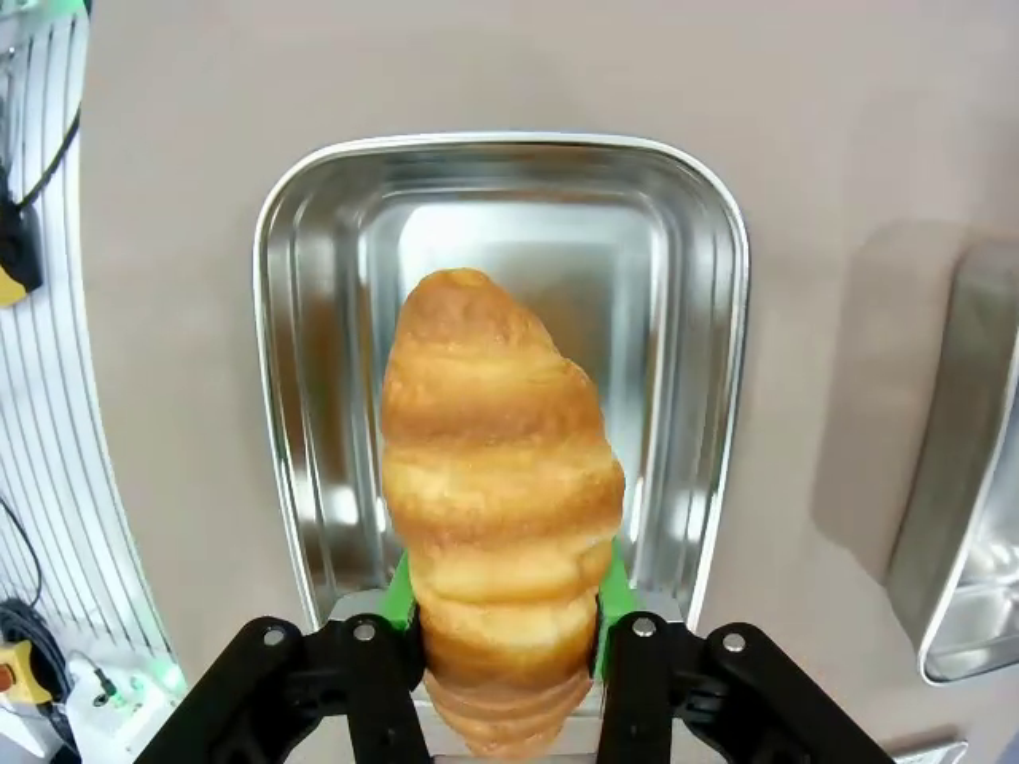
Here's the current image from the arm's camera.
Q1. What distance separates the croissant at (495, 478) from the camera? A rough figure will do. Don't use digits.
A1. Ten centimetres.

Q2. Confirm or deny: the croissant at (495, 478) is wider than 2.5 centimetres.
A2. Yep.

